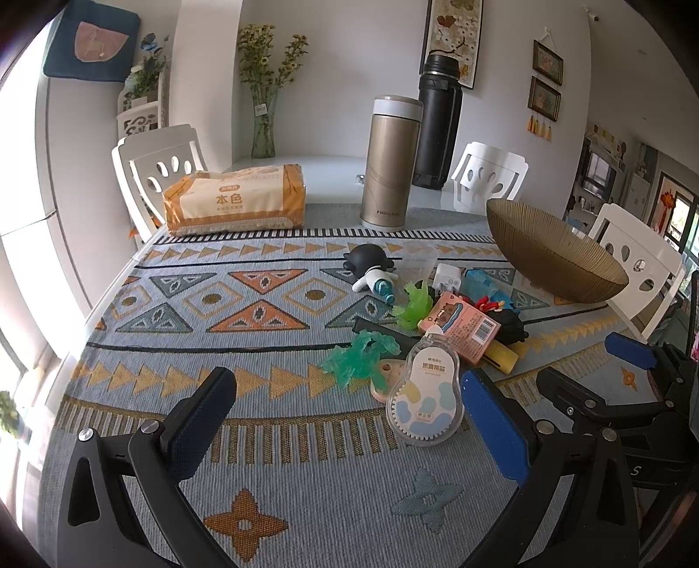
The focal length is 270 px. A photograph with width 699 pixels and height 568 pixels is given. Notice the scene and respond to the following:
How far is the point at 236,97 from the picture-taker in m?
0.671

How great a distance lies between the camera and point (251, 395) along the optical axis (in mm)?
159

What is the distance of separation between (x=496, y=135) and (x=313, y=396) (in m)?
1.393

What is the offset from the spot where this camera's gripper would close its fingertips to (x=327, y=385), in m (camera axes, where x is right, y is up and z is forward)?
(-0.013, -0.028, 0.043)

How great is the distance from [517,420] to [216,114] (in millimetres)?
990

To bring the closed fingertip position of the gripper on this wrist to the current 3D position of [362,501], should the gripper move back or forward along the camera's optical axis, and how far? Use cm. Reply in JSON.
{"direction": "back", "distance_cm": 1.9}

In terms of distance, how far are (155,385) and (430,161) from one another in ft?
2.356

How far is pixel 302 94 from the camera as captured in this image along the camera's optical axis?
31.67 inches

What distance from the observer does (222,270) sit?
27.0cm

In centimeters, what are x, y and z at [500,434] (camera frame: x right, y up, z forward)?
(5.2, -4.8, 7.0)

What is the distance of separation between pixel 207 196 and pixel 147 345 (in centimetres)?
20.4

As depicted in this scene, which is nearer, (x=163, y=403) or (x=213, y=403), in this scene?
(x=213, y=403)

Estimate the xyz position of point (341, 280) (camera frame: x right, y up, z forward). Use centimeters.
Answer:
(-0.5, 1.2, 27.4)

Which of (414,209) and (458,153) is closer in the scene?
(414,209)

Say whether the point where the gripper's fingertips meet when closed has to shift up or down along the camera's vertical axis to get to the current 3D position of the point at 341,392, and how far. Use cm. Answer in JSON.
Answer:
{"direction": "down", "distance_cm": 3.2}

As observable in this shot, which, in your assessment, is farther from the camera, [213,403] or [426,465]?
[426,465]

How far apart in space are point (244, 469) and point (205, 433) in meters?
0.067

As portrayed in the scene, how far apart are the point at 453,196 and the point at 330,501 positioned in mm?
716

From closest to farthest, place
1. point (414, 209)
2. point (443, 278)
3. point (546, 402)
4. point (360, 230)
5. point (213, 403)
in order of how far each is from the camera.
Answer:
point (213, 403) → point (546, 402) → point (443, 278) → point (360, 230) → point (414, 209)

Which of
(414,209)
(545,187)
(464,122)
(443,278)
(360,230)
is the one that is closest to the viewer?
(443,278)

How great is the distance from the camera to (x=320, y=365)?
7.37 inches

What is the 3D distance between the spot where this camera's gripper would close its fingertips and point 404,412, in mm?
49

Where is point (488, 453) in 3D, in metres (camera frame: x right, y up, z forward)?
(0.092, -0.105, 0.134)

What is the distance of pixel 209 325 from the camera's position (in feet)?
0.670

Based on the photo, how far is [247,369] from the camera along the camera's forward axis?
176 mm

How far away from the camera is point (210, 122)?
0.675 metres

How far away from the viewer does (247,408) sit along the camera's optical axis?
0.151 meters
